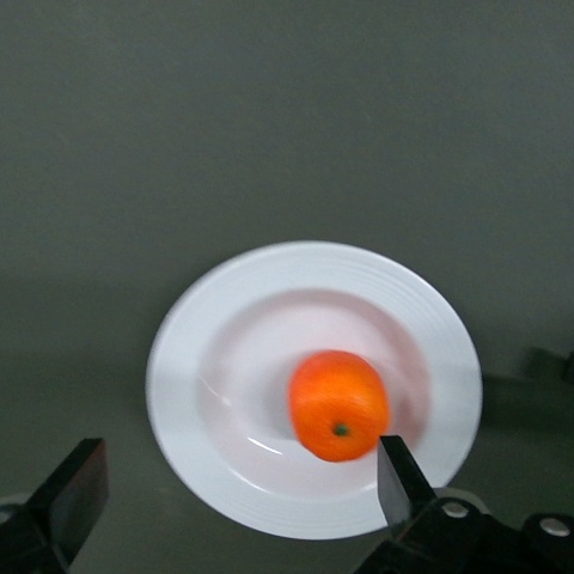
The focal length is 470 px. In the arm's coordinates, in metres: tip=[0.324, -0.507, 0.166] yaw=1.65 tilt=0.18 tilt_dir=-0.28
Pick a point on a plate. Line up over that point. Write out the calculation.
Plate: pixel (246, 358)
Where the gripper would land: (272, 327)
Gap right in the picture ≈ -0.018 m
Gap up in the picture ≈ -0.024 m
Picture right, in the arm's axes = (cos(yaw), sin(yaw)) = (cos(1.65), sin(1.65)) = (-0.079, 0.997)
Picture up, in the arm's axes = (-sin(yaw), cos(yaw)) = (-0.997, -0.079)
Move = gap right × picture right + gap up × picture up = -0.018 × (-0.079, 0.997) + (-0.024) × (-0.997, -0.079) = (0.025, -0.016) m
Goal = tip + move = (0.324, -0.507) + (0.025, -0.016) = (0.349, -0.523) m
Length of the move = √(0.025² + (-0.016)²) = 0.030 m
Lined up before the move (within 0.02 m)? 0.030 ≥ 0.02, so no
